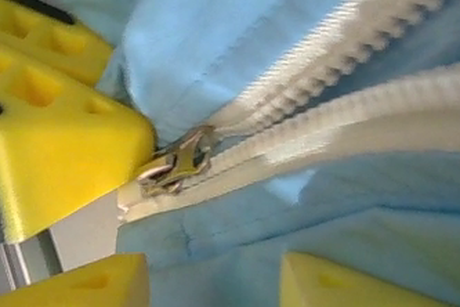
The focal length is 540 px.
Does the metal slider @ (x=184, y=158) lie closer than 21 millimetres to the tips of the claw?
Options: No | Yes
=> No
